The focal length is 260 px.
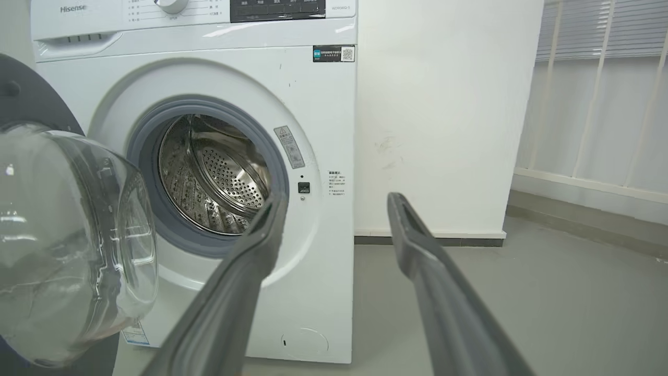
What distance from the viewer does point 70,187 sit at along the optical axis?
0.983 ft

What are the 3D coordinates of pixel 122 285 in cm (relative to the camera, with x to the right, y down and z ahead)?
(-28.0, 13.7, 33.3)

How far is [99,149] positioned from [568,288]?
134.8cm

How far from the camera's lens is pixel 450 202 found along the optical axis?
3.598ft

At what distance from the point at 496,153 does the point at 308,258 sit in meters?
0.907

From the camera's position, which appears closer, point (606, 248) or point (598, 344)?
point (598, 344)

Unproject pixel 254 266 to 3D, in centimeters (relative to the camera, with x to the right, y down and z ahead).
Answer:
(-2.4, 2.6, 8.0)

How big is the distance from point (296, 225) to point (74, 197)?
1.108 feet

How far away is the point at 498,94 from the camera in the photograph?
951 millimetres

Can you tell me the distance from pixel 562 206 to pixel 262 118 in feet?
5.537

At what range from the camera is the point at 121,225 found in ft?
1.176

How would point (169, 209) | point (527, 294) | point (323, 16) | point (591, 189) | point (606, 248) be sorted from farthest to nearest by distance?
point (591, 189), point (606, 248), point (527, 294), point (169, 209), point (323, 16)

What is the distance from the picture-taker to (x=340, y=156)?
1.496 feet

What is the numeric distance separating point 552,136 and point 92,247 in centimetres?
184.0

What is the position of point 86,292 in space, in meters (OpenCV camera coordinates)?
(-0.292, 0.130, 0.292)

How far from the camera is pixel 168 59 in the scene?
0.439 metres

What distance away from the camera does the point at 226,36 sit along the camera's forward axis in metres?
0.419

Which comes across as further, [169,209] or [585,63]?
[585,63]

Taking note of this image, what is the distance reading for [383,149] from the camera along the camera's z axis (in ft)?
3.461

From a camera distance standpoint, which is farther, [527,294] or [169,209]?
[527,294]

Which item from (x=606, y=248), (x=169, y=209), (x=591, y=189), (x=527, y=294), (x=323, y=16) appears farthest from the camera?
(x=591, y=189)

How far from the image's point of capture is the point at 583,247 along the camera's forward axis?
1.100 meters

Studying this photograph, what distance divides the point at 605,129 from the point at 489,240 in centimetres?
80.8
